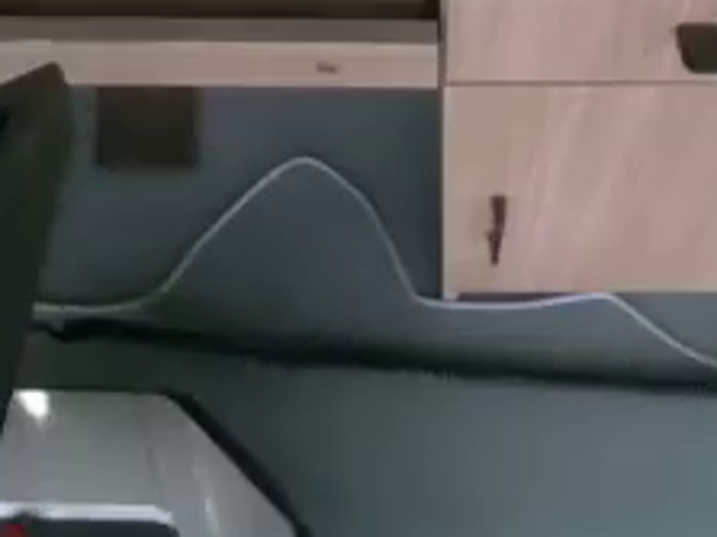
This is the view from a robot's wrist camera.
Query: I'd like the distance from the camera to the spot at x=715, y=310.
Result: 41.4 inches
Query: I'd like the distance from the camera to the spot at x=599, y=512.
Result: 39.8 inches
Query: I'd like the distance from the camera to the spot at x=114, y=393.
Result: 39.1 inches
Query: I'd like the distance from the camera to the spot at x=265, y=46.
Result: 19.4 inches
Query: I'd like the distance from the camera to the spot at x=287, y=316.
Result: 41.6 inches
